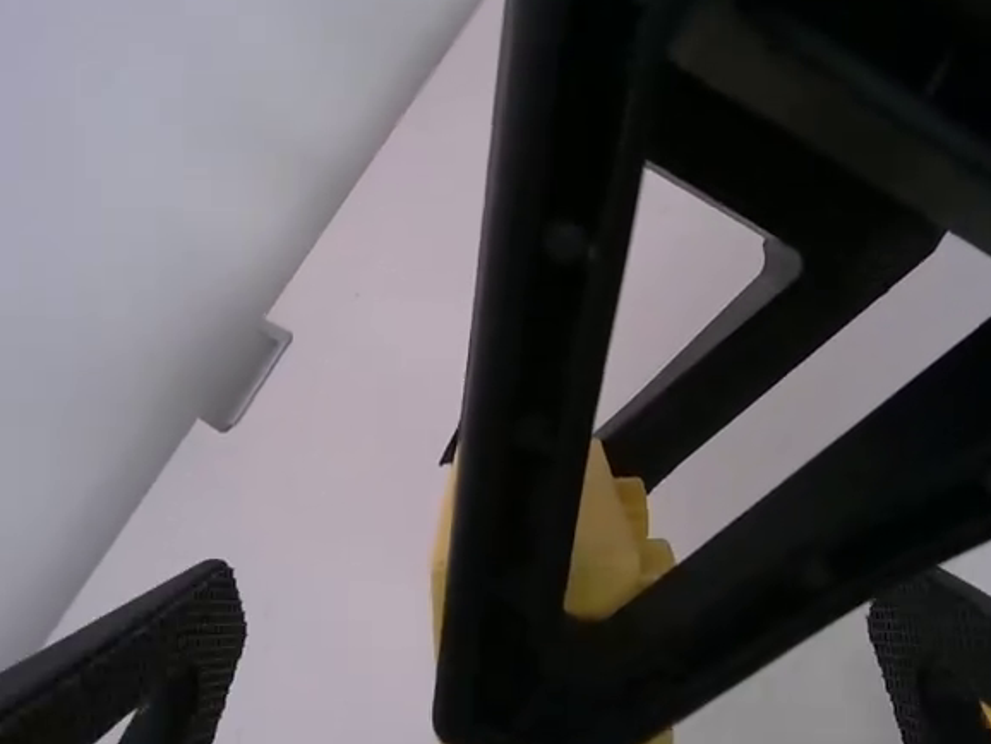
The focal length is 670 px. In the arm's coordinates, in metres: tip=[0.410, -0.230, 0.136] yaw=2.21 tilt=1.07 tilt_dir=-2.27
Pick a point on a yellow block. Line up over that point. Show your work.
Yellow block: at (614, 559)
Spot straight below the gripper: (750, 692)
Gap right in the image ≈ 0.018 m, after correcting for the viewing angle (in raw pixels, the point is left of the landing spot)
Gap up in the image ≈ -0.005 m, after correcting for the viewing angle (in raw pixels, the point is above the landing spot)
Image right, in the arm's axes = (cos(yaw), sin(yaw)) = (cos(2.21), sin(2.21)) = (-0.597, 0.803)
Image up, in the arm's axes = (-sin(yaw), cos(yaw)) = (-0.803, -0.597)
Move = gap right · image right + gap up · image up = 0.018 · (-0.597, 0.803) + (-0.005) · (-0.803, -0.597) = (-0.007, 0.017) m
Target = tip + move = (0.410, -0.230) + (-0.007, 0.017) = (0.403, -0.213) m
Length of the move = √((-0.007)² + 0.017²) = 0.018 m
Lined up already (within 0.02 m)? 0.018 < 0.02, so yes
